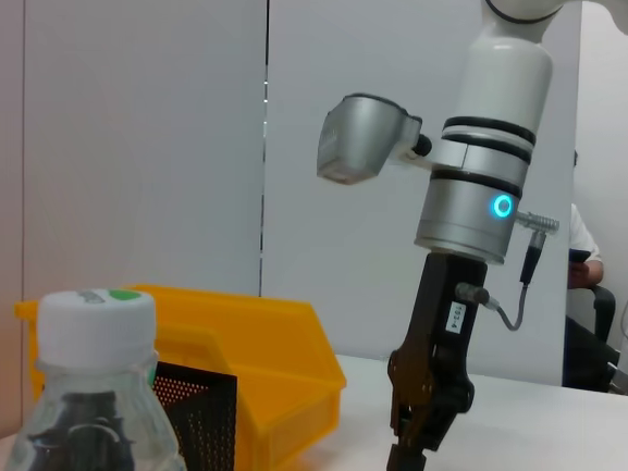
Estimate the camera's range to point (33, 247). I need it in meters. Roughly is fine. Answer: 0.59
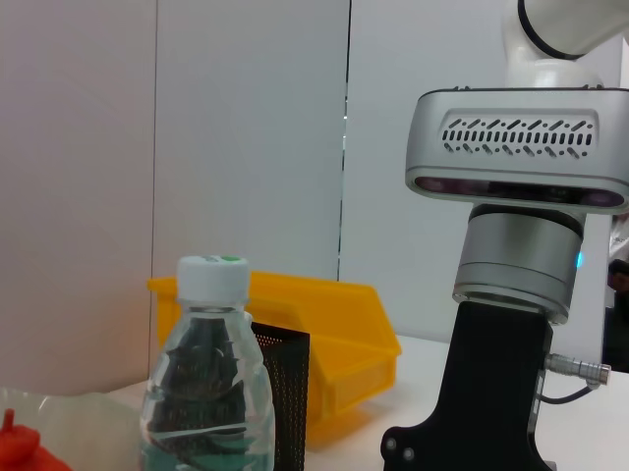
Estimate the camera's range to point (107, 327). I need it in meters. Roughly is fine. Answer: 0.64
